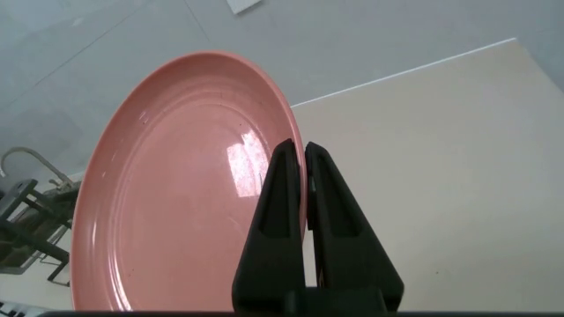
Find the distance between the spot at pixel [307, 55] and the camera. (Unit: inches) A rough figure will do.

25 in

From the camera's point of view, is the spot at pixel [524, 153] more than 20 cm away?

yes

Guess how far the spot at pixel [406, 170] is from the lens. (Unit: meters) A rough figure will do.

0.39 m

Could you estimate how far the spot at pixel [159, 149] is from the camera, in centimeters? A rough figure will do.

18 cm

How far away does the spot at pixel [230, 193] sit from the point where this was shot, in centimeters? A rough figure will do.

15 cm

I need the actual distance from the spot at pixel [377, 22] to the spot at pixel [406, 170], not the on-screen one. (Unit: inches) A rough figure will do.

13 in

